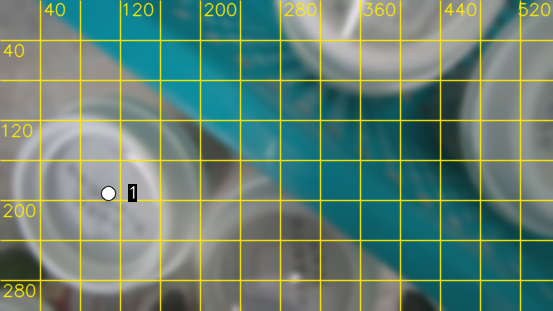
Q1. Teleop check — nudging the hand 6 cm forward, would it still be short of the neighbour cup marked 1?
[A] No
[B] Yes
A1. [A] No

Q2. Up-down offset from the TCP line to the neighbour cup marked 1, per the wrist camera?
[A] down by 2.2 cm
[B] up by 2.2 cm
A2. [B] up by 2.2 cm

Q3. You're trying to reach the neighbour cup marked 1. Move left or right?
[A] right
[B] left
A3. [B] left

